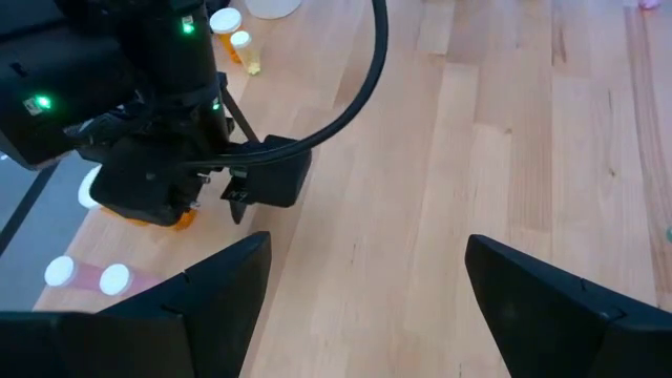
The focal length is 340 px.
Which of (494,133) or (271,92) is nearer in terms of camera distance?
(494,133)

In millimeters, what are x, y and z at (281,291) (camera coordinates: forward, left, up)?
(378, 63, -111)

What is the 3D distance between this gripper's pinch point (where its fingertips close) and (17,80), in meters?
0.17

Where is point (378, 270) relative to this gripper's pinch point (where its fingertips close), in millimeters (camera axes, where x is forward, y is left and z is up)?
(266, -34, -67)

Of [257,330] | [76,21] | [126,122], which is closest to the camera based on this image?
[76,21]

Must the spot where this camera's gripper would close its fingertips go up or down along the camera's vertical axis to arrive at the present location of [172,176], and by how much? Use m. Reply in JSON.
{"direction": "up", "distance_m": 0.029}

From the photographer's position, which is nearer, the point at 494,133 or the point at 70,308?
the point at 70,308

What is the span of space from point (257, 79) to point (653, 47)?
1.815 feet

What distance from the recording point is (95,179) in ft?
0.74

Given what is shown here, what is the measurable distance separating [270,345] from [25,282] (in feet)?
5.00

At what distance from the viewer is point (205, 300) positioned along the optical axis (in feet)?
0.22

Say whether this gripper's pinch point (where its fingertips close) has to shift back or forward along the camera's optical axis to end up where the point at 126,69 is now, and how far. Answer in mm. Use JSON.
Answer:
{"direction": "forward", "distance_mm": 71}

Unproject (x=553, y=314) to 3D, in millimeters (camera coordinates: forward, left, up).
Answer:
(68, -44, -25)

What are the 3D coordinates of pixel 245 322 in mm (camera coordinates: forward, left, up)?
(87, 24, -34)

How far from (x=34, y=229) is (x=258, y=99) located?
152.8 centimetres

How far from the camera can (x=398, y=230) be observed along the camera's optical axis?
0.39 m

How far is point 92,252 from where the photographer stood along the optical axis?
1.225 feet

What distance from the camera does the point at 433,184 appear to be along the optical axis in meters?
0.41

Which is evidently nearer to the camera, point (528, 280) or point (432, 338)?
point (528, 280)

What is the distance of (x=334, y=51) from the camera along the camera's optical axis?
522mm

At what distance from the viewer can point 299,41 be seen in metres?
0.54

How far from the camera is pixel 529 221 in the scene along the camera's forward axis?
1.242 ft

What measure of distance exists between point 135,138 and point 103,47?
7.6 cm

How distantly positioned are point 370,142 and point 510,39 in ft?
0.87

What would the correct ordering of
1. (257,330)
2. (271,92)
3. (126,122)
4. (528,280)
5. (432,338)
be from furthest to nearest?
(271,92) → (257,330) → (432,338) → (126,122) → (528,280)

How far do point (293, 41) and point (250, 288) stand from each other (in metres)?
0.53

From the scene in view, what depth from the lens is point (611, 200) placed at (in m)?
0.38
